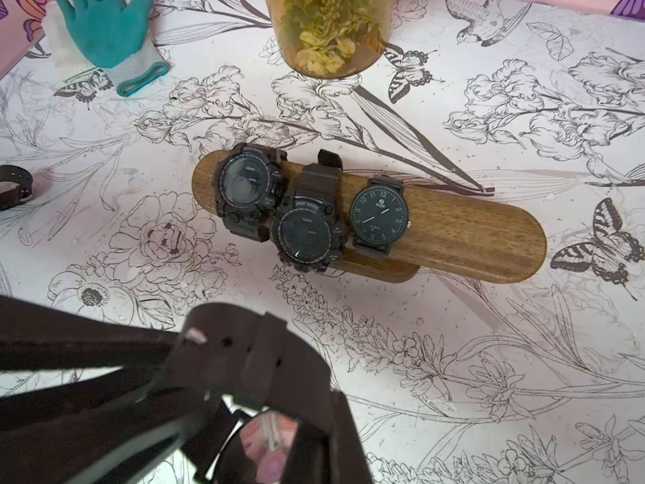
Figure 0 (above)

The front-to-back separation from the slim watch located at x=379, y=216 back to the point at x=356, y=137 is 0.134 meters.
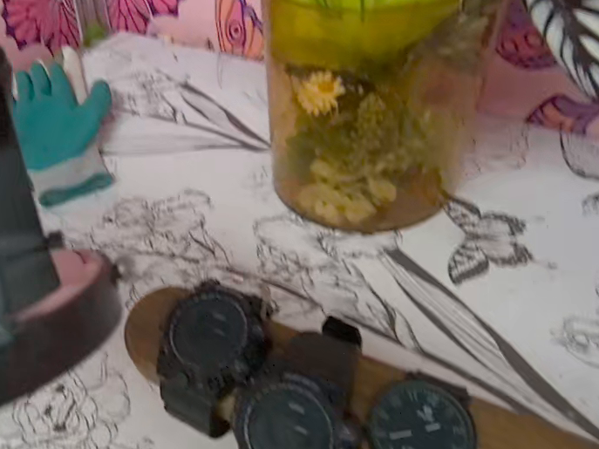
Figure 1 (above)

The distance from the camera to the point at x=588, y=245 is 0.479 meters.
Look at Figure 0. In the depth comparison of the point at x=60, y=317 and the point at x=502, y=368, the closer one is the point at x=60, y=317.
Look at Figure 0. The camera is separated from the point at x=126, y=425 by 0.077 meters.
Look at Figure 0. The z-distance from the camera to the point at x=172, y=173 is 0.357 meters.
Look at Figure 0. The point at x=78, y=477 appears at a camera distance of 0.065 meters.
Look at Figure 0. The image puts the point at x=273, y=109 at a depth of 0.376 meters.
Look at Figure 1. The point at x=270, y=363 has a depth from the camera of 0.257 meters.
